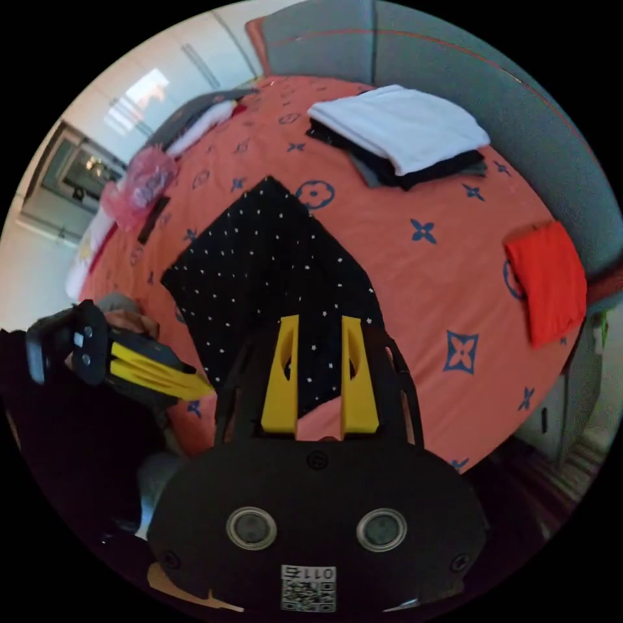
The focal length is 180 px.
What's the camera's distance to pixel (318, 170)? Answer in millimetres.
approx. 268 mm
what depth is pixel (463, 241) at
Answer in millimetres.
approx. 208 mm
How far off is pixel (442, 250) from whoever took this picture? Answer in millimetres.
approx. 215 mm
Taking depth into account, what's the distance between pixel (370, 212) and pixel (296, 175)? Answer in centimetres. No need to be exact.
approx. 16 cm
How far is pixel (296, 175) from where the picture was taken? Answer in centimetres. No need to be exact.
approx. 28 cm
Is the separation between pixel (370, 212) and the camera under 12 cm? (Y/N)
N
